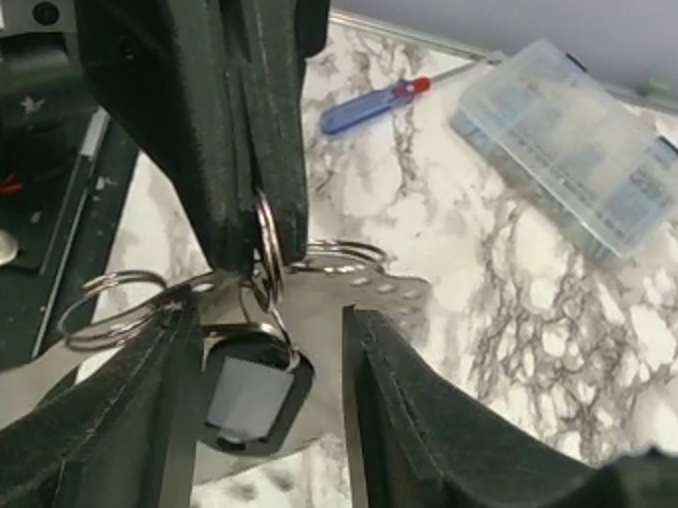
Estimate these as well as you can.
<question>Point (149,431) is how far from the camera?
A. 14.8 centimeters
B. 10.5 centimeters</question>
<answer>B. 10.5 centimeters</answer>
<question>How much distance separates the camera from point (319,281)?
A. 13.9 centimeters
B. 24.1 centimeters</question>
<answer>A. 13.9 centimeters</answer>
<question>Calculate the distance from point (657,247) to point (149,431).
A. 70.3 centimeters
B. 140.1 centimeters
C. 279.1 centimeters</question>
<answer>A. 70.3 centimeters</answer>
<question>Pick the nearer of point (99,149) and point (335,53).
A. point (99,149)
B. point (335,53)</question>
<answer>A. point (99,149)</answer>
<question>checking depth order, point (657,247) or point (259,153) nearer the camera?
A. point (259,153)
B. point (657,247)</question>
<answer>A. point (259,153)</answer>
<question>distance from camera to point (389,51)?
A. 75.8 centimeters
B. 363.1 centimeters
C. 127.8 centimeters
D. 215.4 centimeters</question>
<answer>A. 75.8 centimeters</answer>
